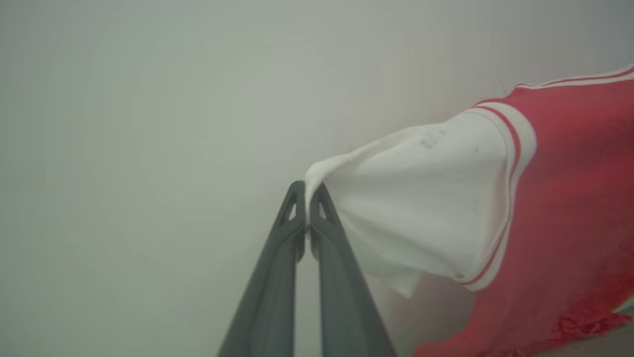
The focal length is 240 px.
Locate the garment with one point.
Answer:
(570, 198)

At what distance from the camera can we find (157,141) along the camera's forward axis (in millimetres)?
294

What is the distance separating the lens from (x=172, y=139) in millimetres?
299
